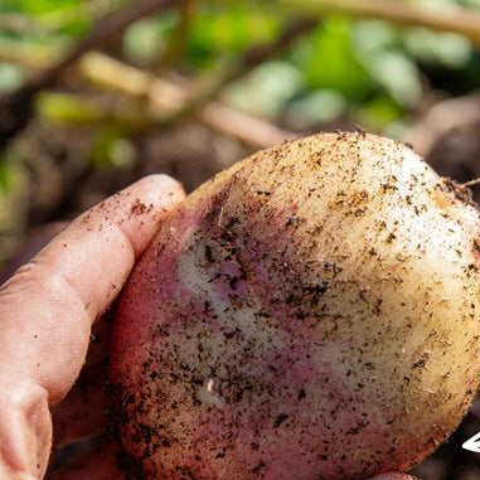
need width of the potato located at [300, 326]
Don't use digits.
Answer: Ten centimetres.
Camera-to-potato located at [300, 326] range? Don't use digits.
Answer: Twenty-four centimetres.
